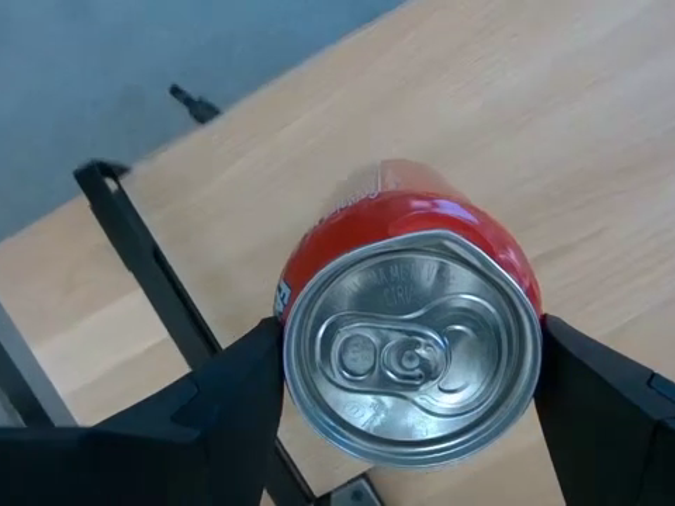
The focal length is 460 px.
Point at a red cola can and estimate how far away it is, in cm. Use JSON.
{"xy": [408, 295], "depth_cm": 9.5}
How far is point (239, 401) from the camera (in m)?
0.070
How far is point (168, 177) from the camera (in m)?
0.233
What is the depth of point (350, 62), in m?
0.228
